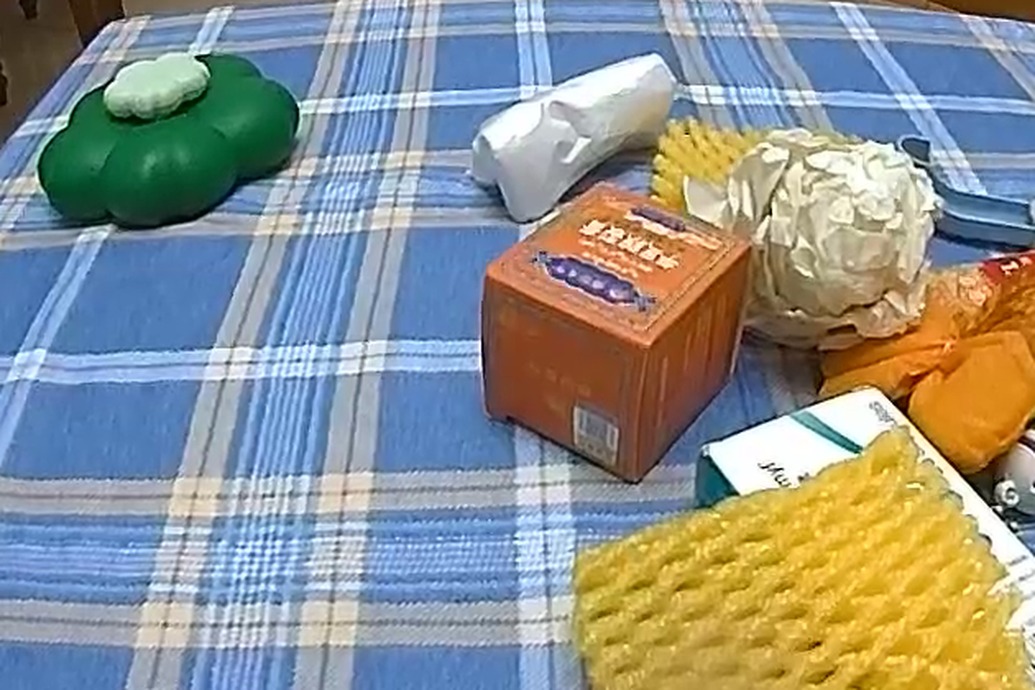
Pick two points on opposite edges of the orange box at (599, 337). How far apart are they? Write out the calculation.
Physical span ≈ 6.1 cm
Endpoints: (550, 439), (663, 208)
Apparent span = sqrt((663 - 550)^2 + (439 - 208)^2) = 257 px
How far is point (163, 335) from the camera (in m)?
0.268
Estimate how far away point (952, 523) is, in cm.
18.6
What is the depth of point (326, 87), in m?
0.381
